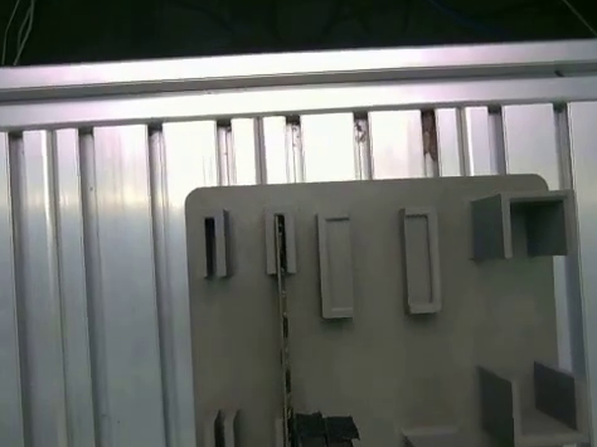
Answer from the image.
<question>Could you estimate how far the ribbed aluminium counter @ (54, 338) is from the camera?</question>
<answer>27.8 centimetres</answer>
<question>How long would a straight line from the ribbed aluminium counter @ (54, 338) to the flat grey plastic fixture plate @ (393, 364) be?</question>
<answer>19.3 centimetres</answer>
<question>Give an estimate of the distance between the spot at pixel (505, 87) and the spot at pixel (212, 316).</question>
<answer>21.7 centimetres</answer>
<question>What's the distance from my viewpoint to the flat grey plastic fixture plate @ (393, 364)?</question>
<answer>27.7 centimetres</answer>
